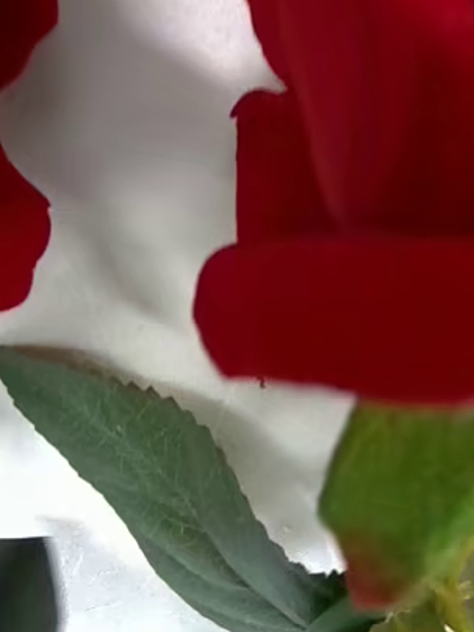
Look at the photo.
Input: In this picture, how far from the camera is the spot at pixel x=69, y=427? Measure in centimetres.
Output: Close to 9.9 centimetres.
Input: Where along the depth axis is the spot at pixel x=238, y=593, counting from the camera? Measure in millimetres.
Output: The spot at pixel x=238, y=593 sits about 105 millimetres away.
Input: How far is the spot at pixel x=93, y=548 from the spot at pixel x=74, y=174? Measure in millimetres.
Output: I'd say 70 millimetres.
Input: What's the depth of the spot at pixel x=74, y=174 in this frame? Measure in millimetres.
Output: About 80 millimetres from the camera.
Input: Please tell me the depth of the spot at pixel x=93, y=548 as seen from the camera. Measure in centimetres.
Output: Approximately 11.6 centimetres.
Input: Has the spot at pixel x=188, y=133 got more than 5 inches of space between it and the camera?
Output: No.
